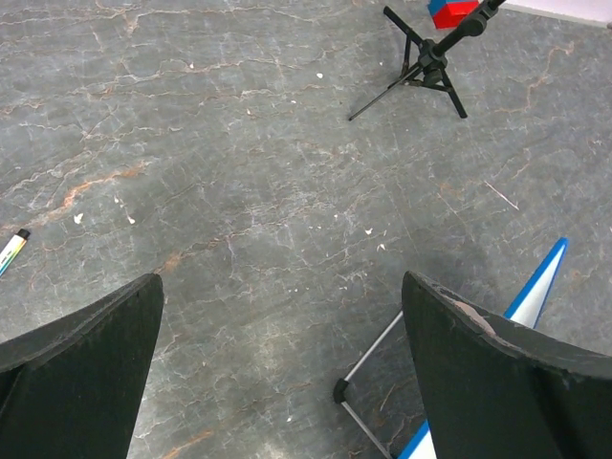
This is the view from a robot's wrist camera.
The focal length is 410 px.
How far away does the surface at column 424, row 181 sit from the point where this was shot? (Unit: inches) No need to be exact. Write numbers in words. twenty-two inches
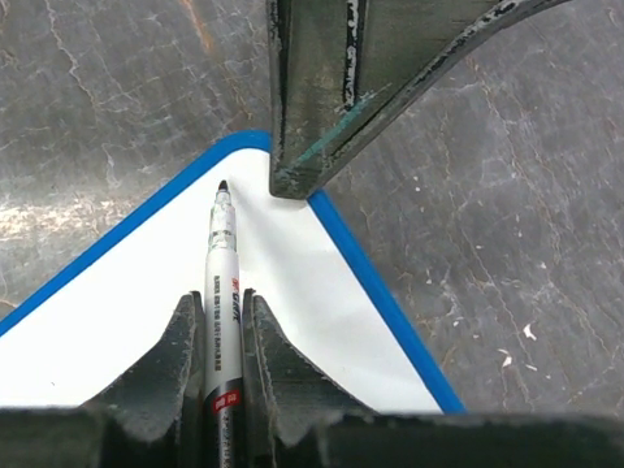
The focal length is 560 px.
How far away does the surface at column 365, row 282 sit from the point where this was shot? (Unit: inches) No need to be exact. Write numbers in words. seven inches
